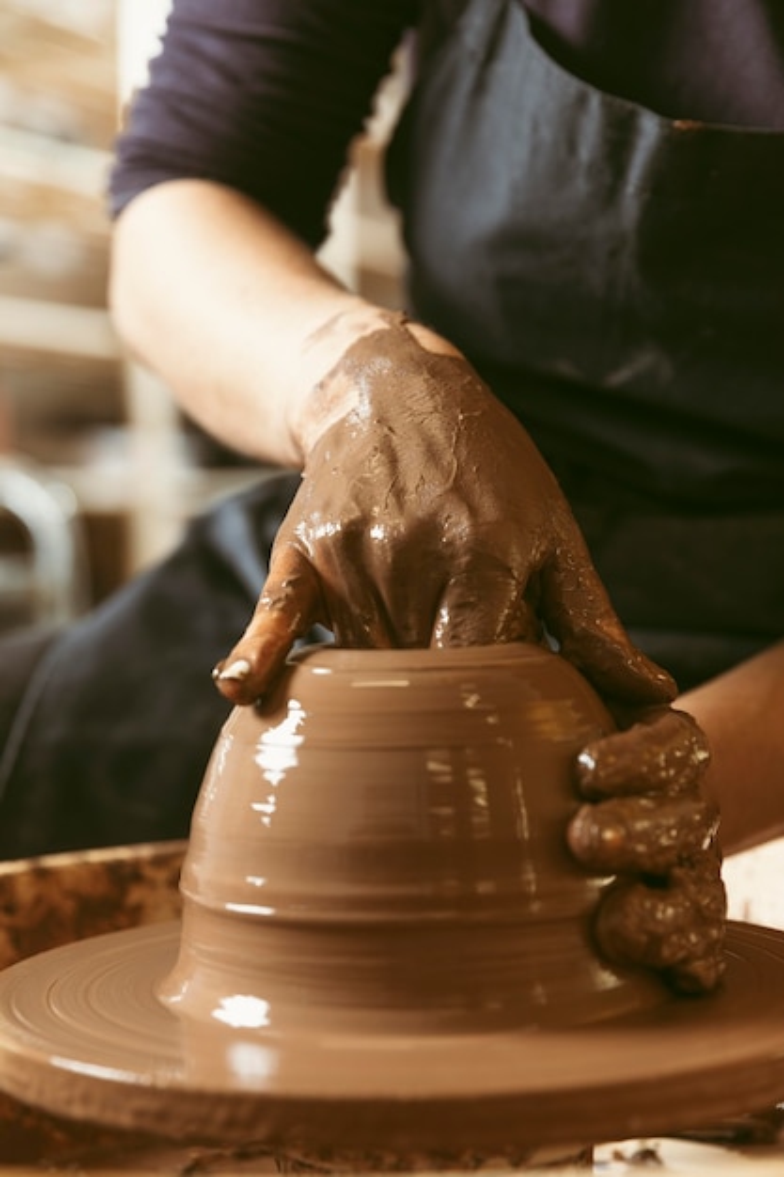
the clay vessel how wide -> Around 7.9 inches.
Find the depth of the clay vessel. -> Around 36.7 inches.
